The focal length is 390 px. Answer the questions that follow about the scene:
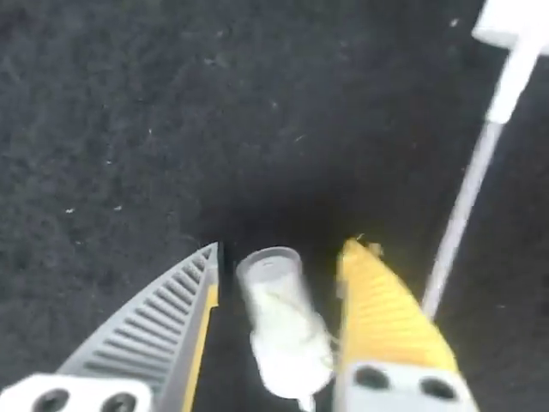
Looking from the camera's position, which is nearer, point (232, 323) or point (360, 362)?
point (360, 362)

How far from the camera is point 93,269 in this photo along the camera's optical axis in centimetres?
11.6

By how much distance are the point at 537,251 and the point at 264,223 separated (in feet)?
0.306

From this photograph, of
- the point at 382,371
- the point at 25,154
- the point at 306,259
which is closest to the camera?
the point at 382,371

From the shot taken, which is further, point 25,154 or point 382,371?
point 25,154

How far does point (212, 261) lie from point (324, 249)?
0.118 feet

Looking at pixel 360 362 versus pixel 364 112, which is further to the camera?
pixel 364 112

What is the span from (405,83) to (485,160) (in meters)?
0.036

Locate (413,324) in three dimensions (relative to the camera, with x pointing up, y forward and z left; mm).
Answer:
(-29, 92, -35)

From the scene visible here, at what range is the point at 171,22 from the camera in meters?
0.092

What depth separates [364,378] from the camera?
79 millimetres

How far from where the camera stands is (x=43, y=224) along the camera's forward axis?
0.109 m

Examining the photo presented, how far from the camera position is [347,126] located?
0.107m

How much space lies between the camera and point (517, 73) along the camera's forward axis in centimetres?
8.9

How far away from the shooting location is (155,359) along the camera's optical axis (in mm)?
84

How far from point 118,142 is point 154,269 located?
40 millimetres

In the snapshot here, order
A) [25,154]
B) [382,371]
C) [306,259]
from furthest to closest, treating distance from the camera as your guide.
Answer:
[306,259] > [25,154] > [382,371]

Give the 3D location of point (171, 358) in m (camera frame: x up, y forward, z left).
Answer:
(-0.034, 0.085, 0.020)

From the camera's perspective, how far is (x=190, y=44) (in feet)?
0.308

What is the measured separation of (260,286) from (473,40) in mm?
87

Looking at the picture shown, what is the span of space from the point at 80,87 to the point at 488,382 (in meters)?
0.176

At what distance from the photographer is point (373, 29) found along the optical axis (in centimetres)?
9.7

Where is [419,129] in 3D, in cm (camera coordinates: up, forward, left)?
(2.0, 10.9, -4.3)
